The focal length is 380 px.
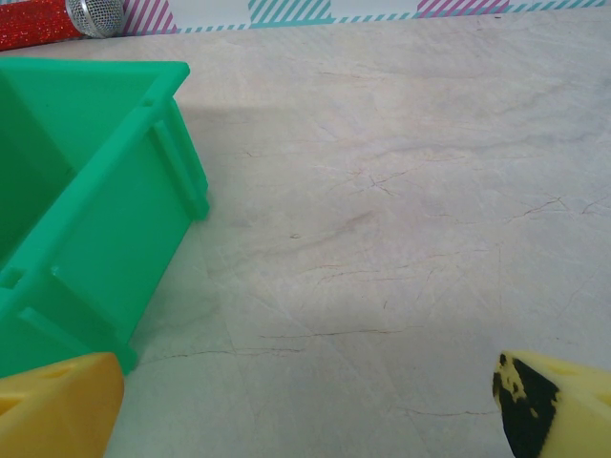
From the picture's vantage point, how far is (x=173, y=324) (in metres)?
0.181

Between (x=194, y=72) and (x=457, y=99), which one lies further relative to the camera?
(x=194, y=72)

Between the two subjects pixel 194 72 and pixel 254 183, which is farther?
pixel 194 72

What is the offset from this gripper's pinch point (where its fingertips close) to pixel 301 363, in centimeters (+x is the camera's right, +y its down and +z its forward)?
(-0.1, 2.3, 7.0)

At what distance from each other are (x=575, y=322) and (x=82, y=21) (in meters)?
0.482

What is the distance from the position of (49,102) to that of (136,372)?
158mm

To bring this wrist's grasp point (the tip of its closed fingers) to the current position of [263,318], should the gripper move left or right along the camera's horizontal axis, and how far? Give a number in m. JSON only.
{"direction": "left", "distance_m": 0.020}

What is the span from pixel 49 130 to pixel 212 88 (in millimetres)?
131

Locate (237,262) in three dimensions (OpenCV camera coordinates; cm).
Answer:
(-3.4, 1.7, 19.9)

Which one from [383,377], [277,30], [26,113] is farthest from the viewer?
[277,30]

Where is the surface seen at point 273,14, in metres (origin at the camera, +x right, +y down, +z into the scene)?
(-0.029, -0.231, 0.399)

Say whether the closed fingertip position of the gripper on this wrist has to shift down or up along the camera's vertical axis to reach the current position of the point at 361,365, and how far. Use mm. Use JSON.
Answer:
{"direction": "down", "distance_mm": 23}

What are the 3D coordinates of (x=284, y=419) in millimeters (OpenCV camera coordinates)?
(-6, 76, 149)

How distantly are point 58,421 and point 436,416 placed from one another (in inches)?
5.02

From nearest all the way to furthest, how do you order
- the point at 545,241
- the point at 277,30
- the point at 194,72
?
the point at 545,241 < the point at 194,72 < the point at 277,30

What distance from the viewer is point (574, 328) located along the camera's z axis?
158mm

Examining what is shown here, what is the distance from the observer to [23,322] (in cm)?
10.9

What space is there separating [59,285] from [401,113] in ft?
0.758

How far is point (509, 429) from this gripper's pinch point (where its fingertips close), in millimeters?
49

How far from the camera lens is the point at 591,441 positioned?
63 mm

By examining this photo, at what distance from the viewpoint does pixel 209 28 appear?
1.364 ft

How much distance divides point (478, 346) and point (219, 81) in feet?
0.917

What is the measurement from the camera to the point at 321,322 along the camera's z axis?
6.81 inches

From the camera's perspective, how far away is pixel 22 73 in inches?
7.80

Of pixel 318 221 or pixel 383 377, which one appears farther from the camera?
pixel 318 221

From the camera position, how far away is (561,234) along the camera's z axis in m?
0.188

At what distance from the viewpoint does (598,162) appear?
21.6 centimetres
